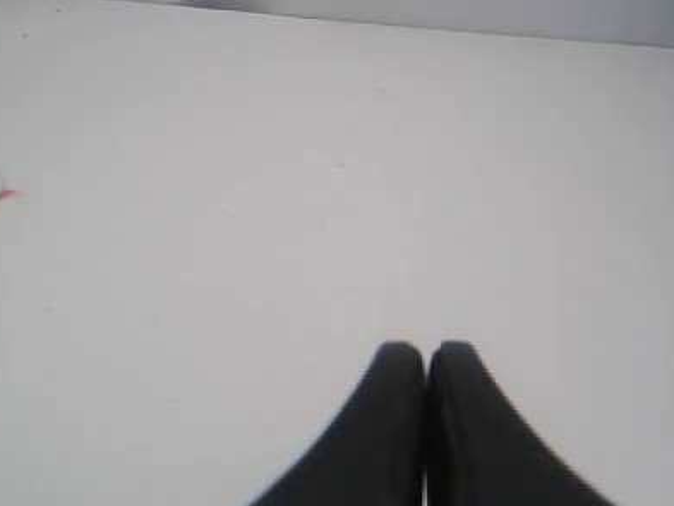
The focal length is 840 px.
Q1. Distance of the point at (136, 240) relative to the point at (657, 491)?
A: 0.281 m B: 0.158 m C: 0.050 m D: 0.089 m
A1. A

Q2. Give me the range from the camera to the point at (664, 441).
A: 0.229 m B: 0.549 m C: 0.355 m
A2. C

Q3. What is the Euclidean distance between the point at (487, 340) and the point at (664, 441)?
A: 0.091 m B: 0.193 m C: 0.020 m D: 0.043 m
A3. A

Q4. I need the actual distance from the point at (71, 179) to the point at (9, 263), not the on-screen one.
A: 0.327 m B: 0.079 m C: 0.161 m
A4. B

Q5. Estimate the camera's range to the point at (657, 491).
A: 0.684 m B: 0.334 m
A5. B

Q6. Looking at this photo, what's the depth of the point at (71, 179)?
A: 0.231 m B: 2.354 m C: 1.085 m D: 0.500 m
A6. D

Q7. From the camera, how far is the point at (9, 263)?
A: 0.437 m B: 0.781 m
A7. A

